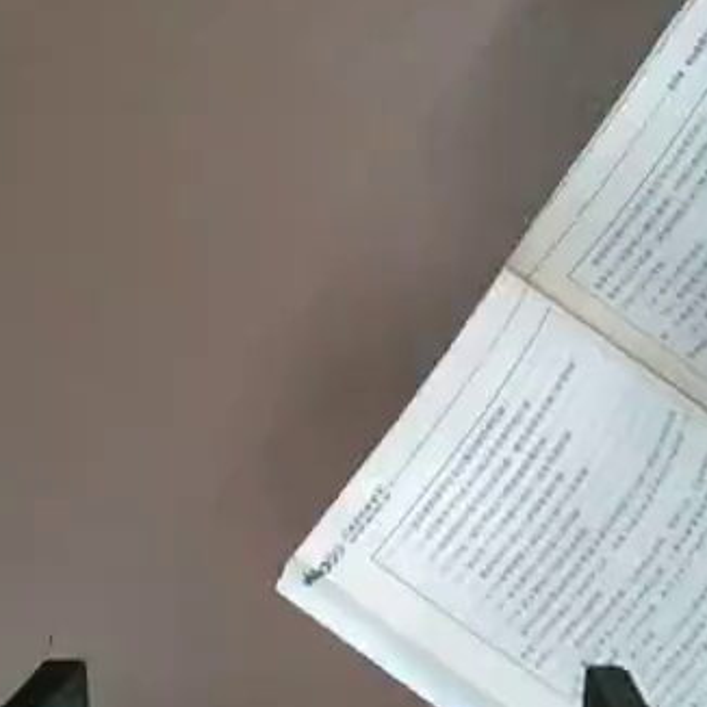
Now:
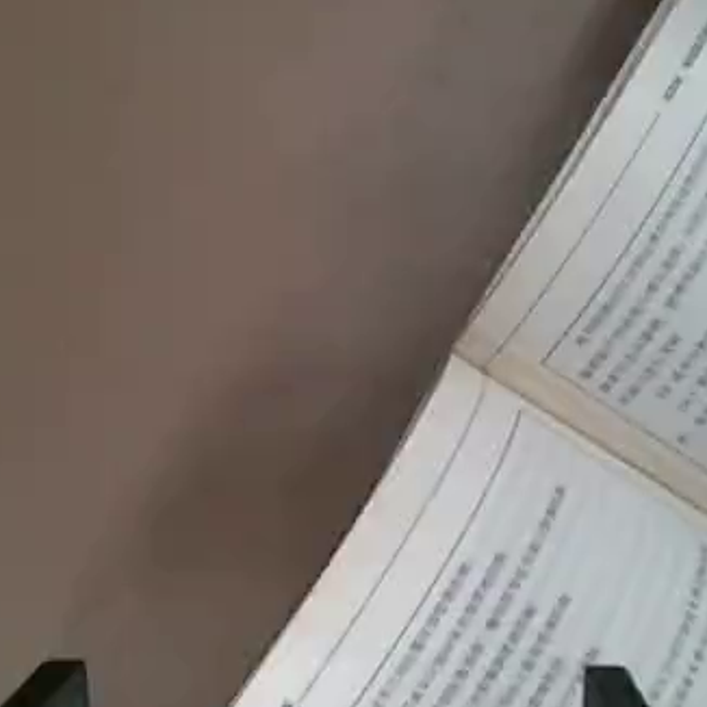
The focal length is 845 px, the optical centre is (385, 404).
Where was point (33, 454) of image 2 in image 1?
[211, 323]
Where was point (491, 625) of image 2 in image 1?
[517, 448]
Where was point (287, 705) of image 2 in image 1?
[379, 490]
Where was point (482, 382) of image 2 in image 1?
[524, 287]
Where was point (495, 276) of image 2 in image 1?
[537, 214]
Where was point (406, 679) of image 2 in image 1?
[458, 479]
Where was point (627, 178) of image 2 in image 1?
[637, 147]
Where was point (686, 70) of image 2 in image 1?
[687, 67]
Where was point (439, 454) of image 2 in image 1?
[488, 333]
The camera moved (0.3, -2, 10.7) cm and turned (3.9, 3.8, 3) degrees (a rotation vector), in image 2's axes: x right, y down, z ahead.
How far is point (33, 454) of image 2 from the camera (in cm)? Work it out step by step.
Same point in image 1: (211, 323)
Lens distortion: small
Without the rotation = (211, 323) rotated by (-3.9, -3.8, -3) degrees = (150, 391)
Parallax in x = 150 - 33 = 117 px
Pixels from centre = 150 - 385 = -235 px
Depth = (focal length × move right - pixels from centre × move ahead) / parallax = (845 × 0.3 - (-235) × 10.7) / 117 = (253.5 - (-2514.5)) / 117 = 2768 / 117 = 23.7 cm
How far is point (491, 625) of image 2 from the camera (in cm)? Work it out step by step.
Same point in image 1: (517, 448)
Lens distortion: small
Without the rotation = (517, 448) rotated by (-3.9, -3.8, -3) degrees = (464, 500)
Parallax in y = 500 - 625 = -125 px
Pixels from centre = 500 - 404 = 96 px
Depth = (focal length × move down - pixels from centre × move ahead) / parallax = (845 × (-2) - 96 × 10.7) / (-125) = (-1690 - 1027.2) / (-125) = -2717.2 / (-125) = 21.7 cm
